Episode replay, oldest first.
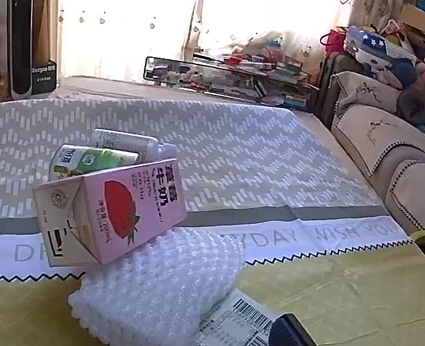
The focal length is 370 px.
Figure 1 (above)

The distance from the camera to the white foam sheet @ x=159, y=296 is 0.18 m.
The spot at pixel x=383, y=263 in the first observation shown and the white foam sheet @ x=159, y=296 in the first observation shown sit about 0.27 m from each other.
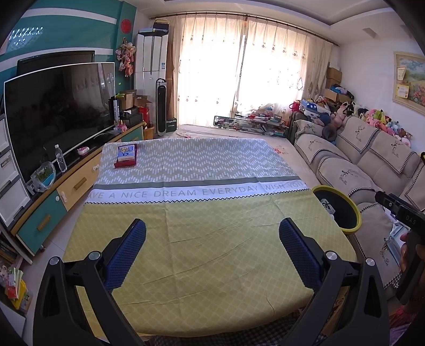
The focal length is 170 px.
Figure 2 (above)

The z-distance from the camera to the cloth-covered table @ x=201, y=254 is 0.24 m.
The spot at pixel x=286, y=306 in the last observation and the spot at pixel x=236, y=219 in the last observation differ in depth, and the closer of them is the spot at pixel x=286, y=306 in the last observation.
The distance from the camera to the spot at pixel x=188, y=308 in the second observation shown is 0.17 m.
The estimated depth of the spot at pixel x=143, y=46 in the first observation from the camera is 2.82 m.
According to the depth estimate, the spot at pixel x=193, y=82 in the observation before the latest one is 2.66 m from the camera.
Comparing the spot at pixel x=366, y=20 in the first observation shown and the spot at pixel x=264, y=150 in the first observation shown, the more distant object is the spot at pixel x=366, y=20 in the first observation shown.
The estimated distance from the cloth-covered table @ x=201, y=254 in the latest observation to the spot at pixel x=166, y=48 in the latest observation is 2.91 m.
